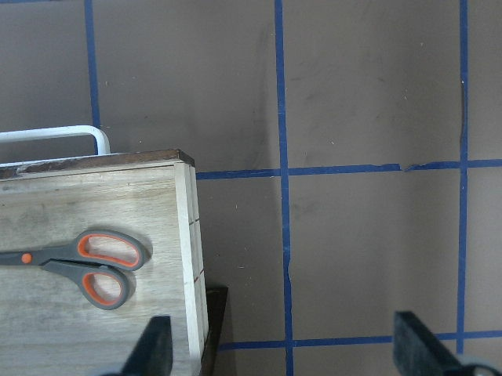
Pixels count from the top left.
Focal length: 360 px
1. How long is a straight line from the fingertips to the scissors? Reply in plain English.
Something like 26.4 centimeters.
